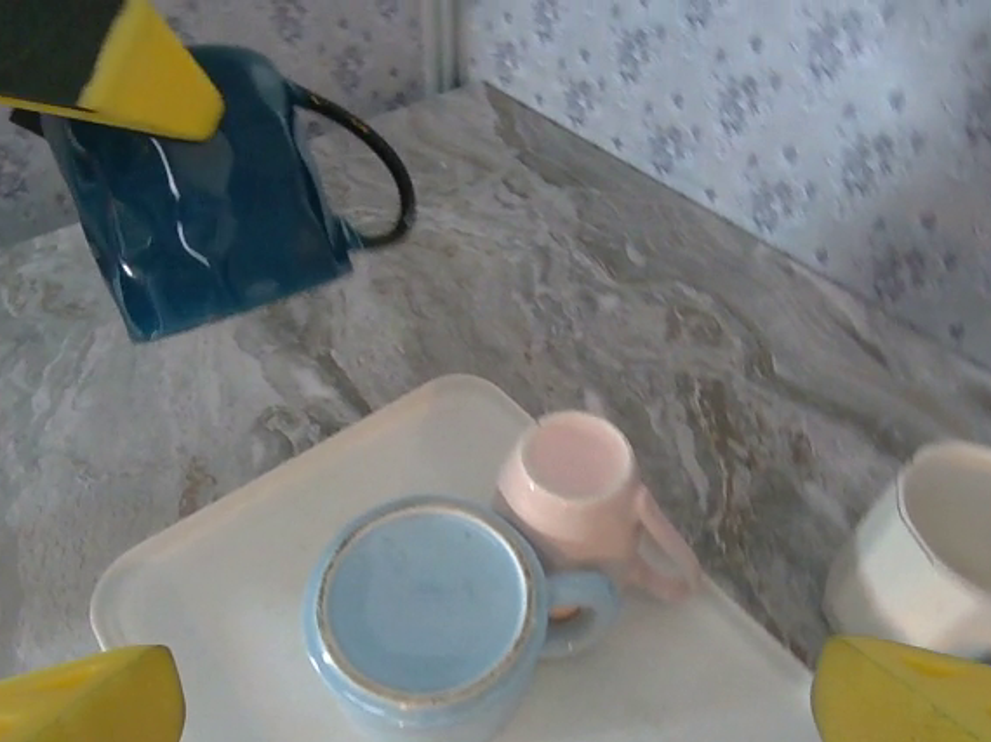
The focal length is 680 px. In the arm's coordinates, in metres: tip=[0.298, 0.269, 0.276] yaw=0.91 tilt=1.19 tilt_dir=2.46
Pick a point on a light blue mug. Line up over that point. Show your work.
Light blue mug: pixel (428, 609)
Where the gripper would land: below the image
Gap right in the image ≈ -0.020 m
Gap up in the image ≈ 0.094 m
Image right, in the arm's axes = (cos(yaw), sin(yaw)) = (cos(0.91), sin(0.91)) = (0.614, 0.790)
Image up, in the arm's axes = (-sin(yaw), cos(yaw)) = (-0.790, 0.614)
Move = gap right * image right + gap up * image up = -0.020 * (0.614, 0.790) + 0.094 * (-0.790, 0.614) = (-0.087, 0.042) m
Goal = tip + move = (0.298, 0.269) + (-0.087, 0.042) = (0.211, 0.311) m
Length of the move = sqrt((-0.087)^2 + 0.042^2) = 0.097 m
Lined up already (within 0.02 m)? 0.097 >= 0.02, so no
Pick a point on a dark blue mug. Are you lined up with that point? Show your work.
Dark blue mug: pixel (211, 192)
Where the gripper would land: below the image
Gap right in the image ≈ -0.090 m
Gap up in the image ≈ 0.167 m
Image right, in the arm's axes = (cos(yaw), sin(yaw)) = (cos(0.91), sin(0.91)) = (0.614, 0.790)
Image up, in the arm's axes = (-sin(yaw), cos(yaw)) = (-0.790, 0.614)
Move = gap right * image right + gap up * image up = -0.090 * (0.614, 0.790) + 0.167 * (-0.790, 0.614) = (-0.187, 0.031) m
Goal = tip + move = (0.298, 0.269) + (-0.187, 0.031) = (0.111, 0.300) m
Length of the move = sqrt((-0.187)^2 + 0.031^2) = 0.190 m
Lined up (within 0.02 m)? 0.190 >= 0.02, so no
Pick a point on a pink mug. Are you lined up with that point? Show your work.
Pink mug: pixel (567, 470)
Where the gripper would land: below the image
Gap right in the image ≈ 0.039 m
Gap up in the image ≈ 0.150 m
Image right, in the arm's axes = (cos(yaw), sin(yaw)) = (cos(0.91), sin(0.91)) = (0.614, 0.790)
Image up, in the arm's axes = (-sin(yaw), cos(yaw)) = (-0.790, 0.614)
Move = gap right * image right + gap up * image up = 0.039 * (0.614, 0.790) + 0.150 * (-0.790, 0.614) = (-0.095, 0.123) m
Goal = tip + move = (0.298, 0.269) + (-0.095, 0.123) = (0.203, 0.392) m
Length of the move = sqrt((-0.095)^2 + 0.123^2) = 0.155 m
Lined up (within 0.02 m)? 0.155 >= 0.02, so no
